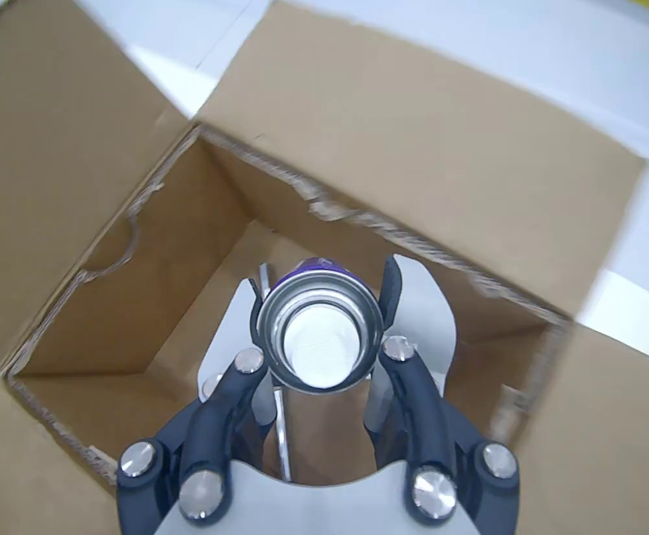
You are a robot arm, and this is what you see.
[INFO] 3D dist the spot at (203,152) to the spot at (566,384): 0.31 metres
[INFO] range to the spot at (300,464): 0.31 metres
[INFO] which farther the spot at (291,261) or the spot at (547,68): The spot at (547,68)
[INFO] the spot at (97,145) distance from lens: 0.21 metres
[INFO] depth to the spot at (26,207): 0.20 metres
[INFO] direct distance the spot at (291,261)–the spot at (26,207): 0.24 metres
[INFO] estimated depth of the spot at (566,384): 0.18 metres
